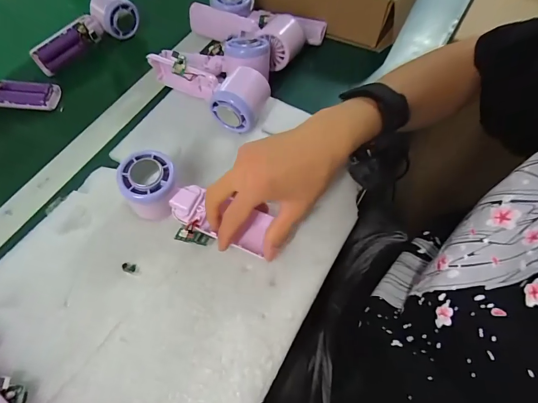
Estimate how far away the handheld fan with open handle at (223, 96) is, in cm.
40.5
